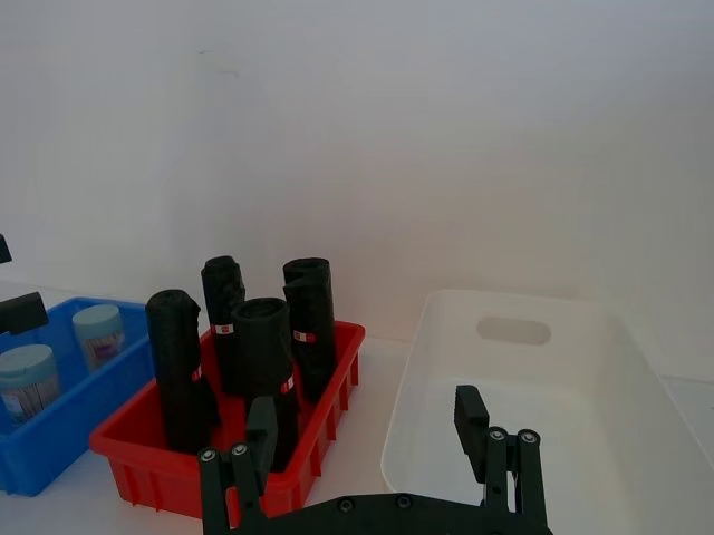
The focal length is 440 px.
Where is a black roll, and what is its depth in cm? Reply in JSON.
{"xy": [190, 407], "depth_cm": 39.6}
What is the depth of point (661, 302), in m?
0.499
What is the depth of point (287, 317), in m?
0.362
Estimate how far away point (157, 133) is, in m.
0.594
